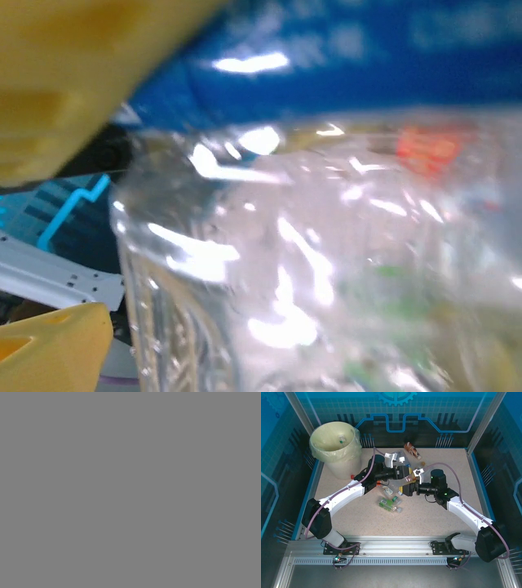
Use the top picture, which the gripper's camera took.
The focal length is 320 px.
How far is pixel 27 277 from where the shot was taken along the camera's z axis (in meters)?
0.38

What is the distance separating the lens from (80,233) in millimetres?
703

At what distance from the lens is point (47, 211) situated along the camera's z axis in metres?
0.65

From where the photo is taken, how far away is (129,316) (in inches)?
16.65

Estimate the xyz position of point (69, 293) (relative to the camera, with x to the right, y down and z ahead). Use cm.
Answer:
(-24.0, 11.8, 39.5)

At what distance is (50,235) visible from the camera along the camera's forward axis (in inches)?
26.37

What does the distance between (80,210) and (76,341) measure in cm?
70.0

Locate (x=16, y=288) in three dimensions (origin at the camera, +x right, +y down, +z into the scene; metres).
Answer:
(-0.291, 0.106, 0.374)

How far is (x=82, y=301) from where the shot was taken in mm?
403

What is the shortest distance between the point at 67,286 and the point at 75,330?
15.08 inches

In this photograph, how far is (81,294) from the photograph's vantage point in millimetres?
400

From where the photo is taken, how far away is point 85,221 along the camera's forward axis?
699 millimetres

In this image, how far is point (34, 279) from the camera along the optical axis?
379 millimetres

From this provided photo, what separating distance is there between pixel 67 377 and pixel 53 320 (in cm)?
1.4

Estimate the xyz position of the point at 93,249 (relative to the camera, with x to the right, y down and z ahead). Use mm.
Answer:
(-389, 114, 731)
